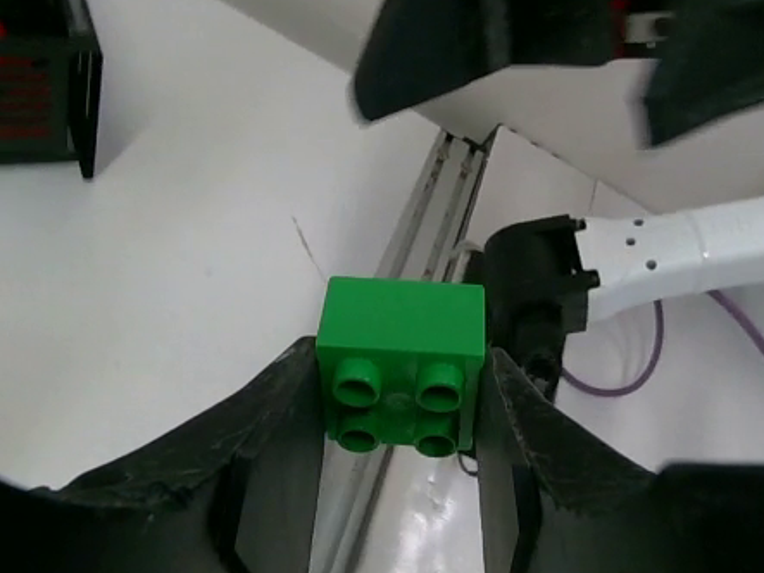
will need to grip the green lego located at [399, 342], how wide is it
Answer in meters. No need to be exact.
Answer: 0.03 meters
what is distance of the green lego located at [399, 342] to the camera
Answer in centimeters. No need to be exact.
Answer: 13 centimeters
